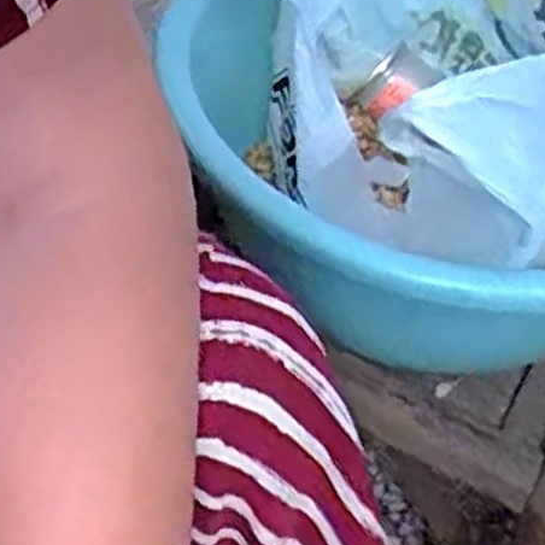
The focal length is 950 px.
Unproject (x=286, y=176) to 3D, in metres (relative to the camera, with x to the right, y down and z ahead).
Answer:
(0.010, -0.069, 0.677)

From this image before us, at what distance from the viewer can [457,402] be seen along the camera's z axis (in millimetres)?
620

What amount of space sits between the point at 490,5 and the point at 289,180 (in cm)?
19.4

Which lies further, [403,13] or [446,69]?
[446,69]

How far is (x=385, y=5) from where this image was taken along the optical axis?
0.669 meters

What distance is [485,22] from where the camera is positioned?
681mm

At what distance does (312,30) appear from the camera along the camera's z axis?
2.075 feet

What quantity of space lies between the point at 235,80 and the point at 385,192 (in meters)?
0.150

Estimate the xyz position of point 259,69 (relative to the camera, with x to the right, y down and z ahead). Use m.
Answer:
(-0.009, -0.147, 0.676)

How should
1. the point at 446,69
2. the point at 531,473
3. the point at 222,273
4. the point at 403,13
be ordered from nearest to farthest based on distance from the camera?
the point at 222,273 → the point at 531,473 → the point at 403,13 → the point at 446,69

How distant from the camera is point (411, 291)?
2.072ft

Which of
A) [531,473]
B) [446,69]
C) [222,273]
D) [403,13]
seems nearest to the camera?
[222,273]

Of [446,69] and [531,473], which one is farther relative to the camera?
[446,69]

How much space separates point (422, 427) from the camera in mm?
635

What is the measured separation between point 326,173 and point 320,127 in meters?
0.033

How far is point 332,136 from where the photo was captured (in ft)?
2.069

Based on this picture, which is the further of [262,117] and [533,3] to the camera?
[262,117]

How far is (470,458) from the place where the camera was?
613 millimetres

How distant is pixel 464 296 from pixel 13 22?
39.0 centimetres

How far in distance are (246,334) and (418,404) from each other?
0.295 m

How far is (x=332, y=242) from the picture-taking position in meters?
0.671

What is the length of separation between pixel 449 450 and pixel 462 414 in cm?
2.7

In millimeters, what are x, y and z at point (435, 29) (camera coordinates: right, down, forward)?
(129, -191, 732)
